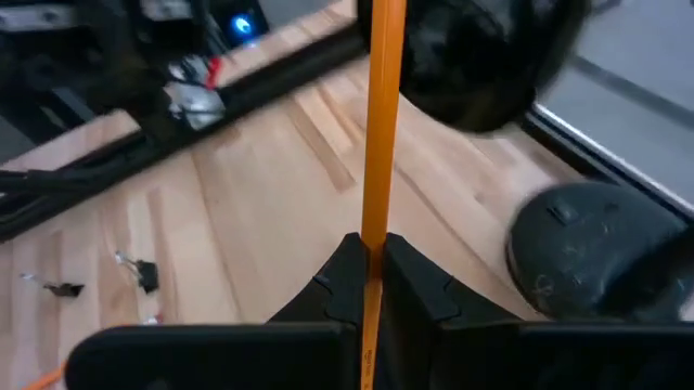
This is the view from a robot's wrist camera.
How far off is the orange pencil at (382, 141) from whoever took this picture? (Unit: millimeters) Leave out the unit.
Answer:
86
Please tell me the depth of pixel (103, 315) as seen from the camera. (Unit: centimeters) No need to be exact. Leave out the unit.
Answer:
37
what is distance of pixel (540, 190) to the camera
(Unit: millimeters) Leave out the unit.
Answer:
307
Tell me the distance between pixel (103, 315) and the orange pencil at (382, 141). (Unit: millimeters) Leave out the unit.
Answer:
409
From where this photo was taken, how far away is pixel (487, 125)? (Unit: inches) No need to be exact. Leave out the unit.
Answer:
8
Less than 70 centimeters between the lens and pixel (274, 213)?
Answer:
Yes
